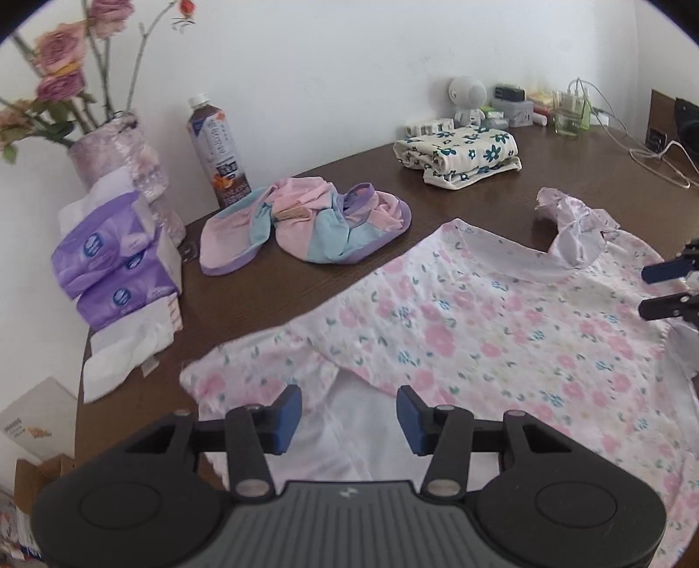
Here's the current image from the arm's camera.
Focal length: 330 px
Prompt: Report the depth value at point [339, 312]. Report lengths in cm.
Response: About 24 centimetres.

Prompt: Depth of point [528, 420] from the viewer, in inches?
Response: Maybe 3 inches.

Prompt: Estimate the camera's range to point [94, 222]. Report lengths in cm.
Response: About 28 centimetres.

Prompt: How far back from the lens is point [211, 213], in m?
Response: About 0.53 metres.

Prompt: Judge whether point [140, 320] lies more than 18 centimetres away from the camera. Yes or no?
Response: Yes

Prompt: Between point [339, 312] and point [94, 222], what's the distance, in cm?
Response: Estimated: 31 centimetres.

